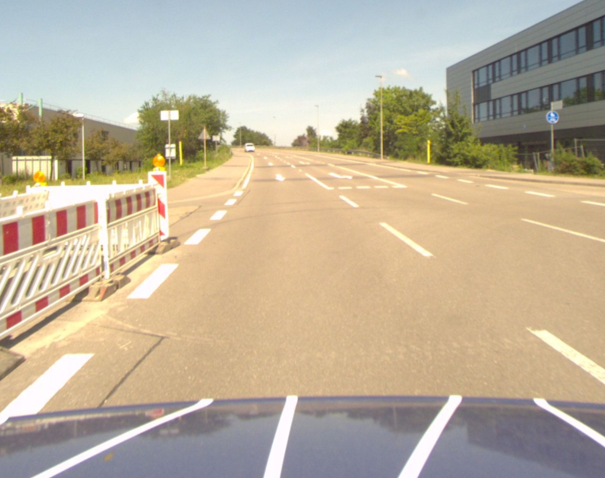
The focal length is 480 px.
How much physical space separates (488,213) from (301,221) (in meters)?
4.77

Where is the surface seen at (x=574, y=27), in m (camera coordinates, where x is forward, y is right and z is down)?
(39.63, 23.46, -18.20)

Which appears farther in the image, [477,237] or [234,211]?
[234,211]

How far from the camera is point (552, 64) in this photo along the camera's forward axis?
43.3 meters

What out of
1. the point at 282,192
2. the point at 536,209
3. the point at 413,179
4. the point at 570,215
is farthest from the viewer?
the point at 413,179

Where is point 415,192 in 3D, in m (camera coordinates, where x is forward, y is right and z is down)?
(18.32, 4.26, -1.83)

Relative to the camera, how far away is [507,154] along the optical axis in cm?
2973

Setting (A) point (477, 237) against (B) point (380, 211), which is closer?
(A) point (477, 237)

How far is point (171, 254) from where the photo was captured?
790 cm

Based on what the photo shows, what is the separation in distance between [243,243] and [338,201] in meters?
7.16

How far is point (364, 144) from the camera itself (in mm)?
62858

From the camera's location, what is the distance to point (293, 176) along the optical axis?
28.5 meters

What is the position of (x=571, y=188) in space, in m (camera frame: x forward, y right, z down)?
(20.10, 11.07, -2.14)

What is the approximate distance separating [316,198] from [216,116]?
185ft

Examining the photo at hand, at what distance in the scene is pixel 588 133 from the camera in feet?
131

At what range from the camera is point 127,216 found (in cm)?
641

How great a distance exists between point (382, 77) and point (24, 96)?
122ft

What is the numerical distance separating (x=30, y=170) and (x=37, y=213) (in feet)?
116

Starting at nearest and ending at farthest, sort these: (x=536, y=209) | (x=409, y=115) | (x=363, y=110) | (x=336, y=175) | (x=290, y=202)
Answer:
(x=536, y=209)
(x=290, y=202)
(x=336, y=175)
(x=409, y=115)
(x=363, y=110)

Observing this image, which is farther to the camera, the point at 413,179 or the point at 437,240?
the point at 413,179

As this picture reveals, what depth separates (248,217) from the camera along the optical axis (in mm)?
12255

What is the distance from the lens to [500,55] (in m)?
52.2

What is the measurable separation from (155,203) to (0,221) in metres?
2.14
